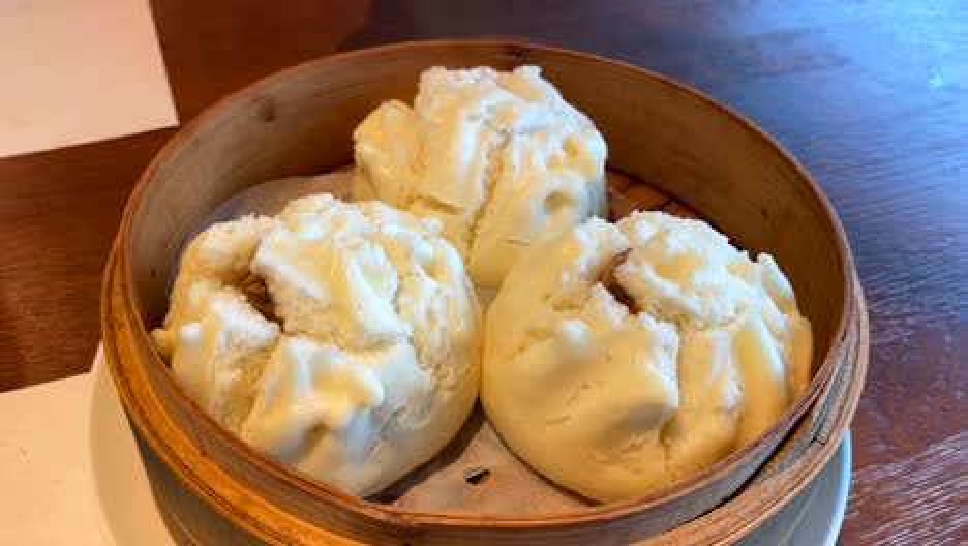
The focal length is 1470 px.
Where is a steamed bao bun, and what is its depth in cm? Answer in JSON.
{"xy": [327, 336], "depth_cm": 33.7}
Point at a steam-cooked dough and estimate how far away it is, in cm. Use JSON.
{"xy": [640, 354], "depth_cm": 33.6}
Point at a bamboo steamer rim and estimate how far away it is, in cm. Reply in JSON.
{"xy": [466, 518], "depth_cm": 29.7}
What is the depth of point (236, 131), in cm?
40.8
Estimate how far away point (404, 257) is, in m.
0.356
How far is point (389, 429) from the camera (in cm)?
34.3
